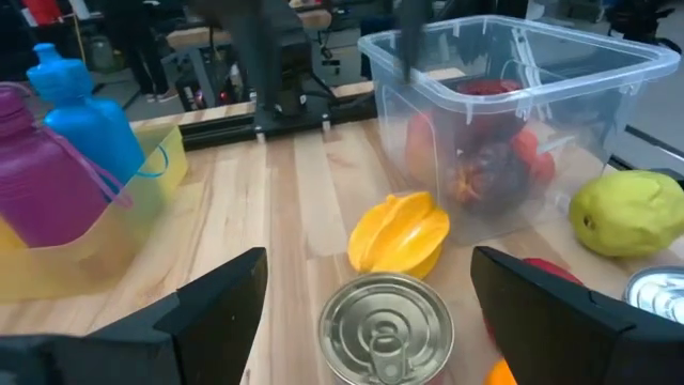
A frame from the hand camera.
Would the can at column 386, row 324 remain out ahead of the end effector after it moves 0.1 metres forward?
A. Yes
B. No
B
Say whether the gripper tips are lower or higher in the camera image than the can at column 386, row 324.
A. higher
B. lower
A
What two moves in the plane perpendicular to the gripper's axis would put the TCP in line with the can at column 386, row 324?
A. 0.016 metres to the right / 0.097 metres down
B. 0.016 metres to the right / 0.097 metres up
A
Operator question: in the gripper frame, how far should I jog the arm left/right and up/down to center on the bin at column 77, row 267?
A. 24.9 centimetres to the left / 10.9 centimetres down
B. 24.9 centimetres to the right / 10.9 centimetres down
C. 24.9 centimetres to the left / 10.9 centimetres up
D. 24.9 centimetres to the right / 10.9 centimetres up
A
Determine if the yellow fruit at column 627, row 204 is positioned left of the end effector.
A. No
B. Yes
A
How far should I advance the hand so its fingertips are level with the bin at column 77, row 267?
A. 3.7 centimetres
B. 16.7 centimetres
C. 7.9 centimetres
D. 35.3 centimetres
B
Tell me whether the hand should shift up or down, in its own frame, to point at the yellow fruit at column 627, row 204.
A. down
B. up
A
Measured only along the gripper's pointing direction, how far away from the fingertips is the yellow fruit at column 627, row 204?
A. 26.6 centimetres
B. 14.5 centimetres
B
